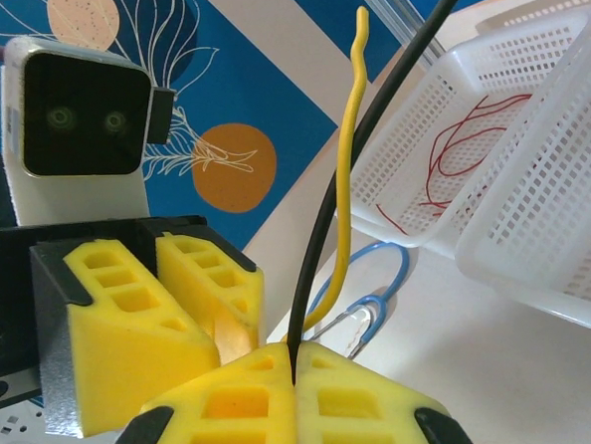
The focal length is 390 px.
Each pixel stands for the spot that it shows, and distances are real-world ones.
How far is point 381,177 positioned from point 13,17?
0.61 metres

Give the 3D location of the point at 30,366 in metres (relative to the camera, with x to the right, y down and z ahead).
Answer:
(-0.097, 0.053, 0.140)

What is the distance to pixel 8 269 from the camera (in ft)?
0.41

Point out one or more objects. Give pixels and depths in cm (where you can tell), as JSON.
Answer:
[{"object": "light-blue stethoscope", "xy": [403, 271], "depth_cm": 56.4}, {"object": "black cable", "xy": [327, 205]}, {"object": "yellow cable", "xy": [342, 240]}]

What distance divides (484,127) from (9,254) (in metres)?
0.65

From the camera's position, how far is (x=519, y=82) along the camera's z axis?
586mm

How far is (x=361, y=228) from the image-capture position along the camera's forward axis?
521 mm

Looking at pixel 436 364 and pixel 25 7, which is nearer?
pixel 436 364

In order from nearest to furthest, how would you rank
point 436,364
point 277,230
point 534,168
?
point 534,168 < point 436,364 < point 277,230

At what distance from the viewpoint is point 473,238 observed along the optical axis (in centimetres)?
37.1

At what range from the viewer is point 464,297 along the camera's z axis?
46.5 centimetres

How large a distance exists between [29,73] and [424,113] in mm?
630

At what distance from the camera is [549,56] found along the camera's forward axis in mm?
521

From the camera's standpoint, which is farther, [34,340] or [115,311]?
[34,340]

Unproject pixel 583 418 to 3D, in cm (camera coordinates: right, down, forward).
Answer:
(22.8, 15.6, 31.1)

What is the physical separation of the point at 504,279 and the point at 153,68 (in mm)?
594

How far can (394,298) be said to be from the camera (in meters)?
0.55

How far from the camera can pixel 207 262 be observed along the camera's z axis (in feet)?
0.45
